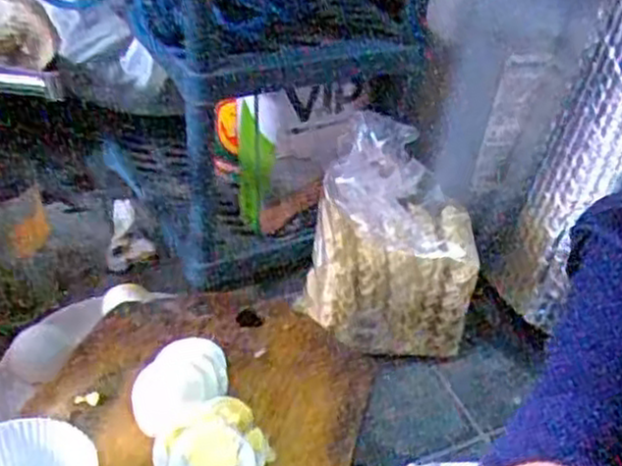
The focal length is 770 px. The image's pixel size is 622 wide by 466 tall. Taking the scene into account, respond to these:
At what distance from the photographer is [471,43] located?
64.2cm

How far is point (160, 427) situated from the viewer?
0.401 metres

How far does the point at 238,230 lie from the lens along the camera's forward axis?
2.288 feet

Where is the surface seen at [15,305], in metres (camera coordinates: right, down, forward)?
(-0.247, 0.061, 0.671)

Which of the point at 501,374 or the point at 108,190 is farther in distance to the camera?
the point at 108,190

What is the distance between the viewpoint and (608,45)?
0.565 metres

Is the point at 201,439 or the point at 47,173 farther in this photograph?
the point at 47,173

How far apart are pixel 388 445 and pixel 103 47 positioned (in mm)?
453

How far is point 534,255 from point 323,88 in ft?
0.749

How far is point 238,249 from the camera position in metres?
0.692

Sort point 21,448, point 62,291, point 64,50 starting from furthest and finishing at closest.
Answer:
point 64,50 → point 62,291 → point 21,448

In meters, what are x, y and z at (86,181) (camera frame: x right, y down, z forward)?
(-0.213, -0.049, 0.760)

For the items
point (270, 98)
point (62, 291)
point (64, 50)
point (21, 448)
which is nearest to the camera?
point (21, 448)

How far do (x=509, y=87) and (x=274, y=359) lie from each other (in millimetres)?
330

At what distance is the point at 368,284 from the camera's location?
1.977 ft

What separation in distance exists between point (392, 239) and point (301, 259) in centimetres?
13.6

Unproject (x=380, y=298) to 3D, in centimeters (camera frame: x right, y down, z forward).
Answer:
(5.6, 5.3, 61.0)

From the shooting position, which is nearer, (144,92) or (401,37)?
(401,37)

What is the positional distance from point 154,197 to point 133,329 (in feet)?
0.883

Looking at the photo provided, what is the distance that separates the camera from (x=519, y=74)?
2.109 feet

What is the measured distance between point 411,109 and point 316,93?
83 millimetres

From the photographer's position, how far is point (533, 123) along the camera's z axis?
0.684 m

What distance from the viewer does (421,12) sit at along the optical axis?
0.630 metres
